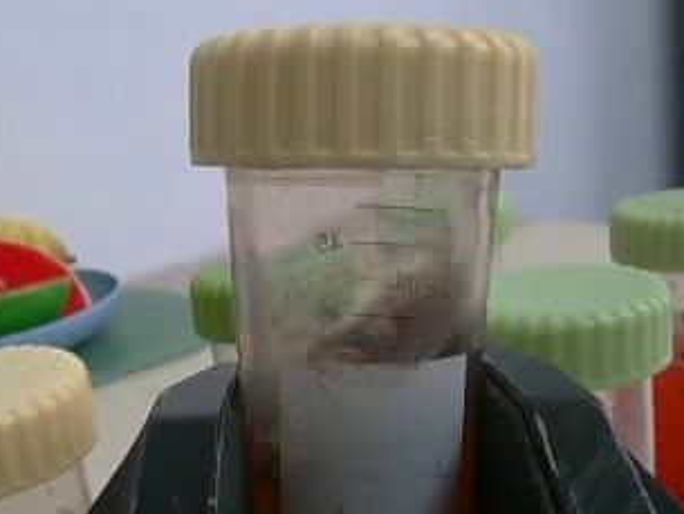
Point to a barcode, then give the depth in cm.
I can't find the barcode in this picture.
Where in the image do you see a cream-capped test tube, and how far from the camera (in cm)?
(362, 436), 8.2 cm
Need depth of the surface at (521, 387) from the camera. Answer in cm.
8.3 cm
